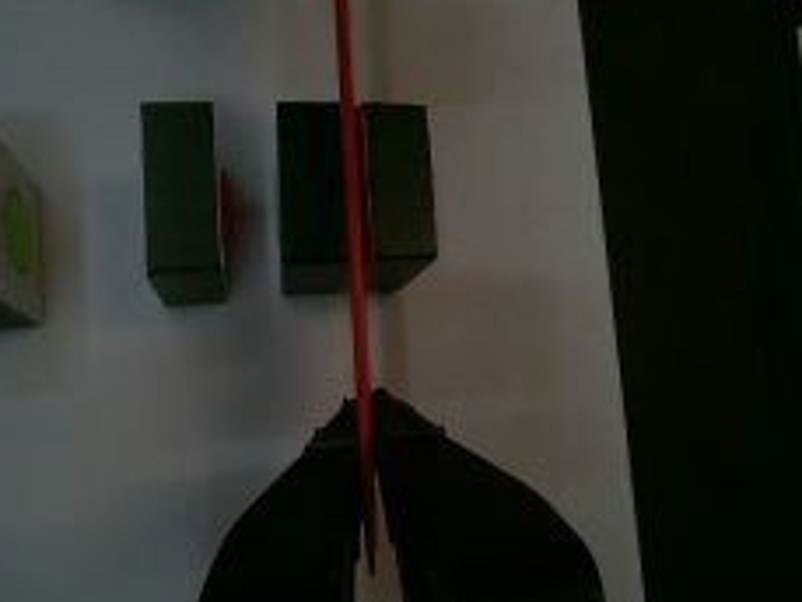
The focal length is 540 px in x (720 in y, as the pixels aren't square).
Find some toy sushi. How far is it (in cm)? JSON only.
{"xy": [313, 197], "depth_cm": 13.3}
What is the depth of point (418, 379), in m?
0.169
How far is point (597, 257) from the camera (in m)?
0.181
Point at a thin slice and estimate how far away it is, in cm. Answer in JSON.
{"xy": [187, 201], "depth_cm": 12.7}
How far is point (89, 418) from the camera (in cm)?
15.5
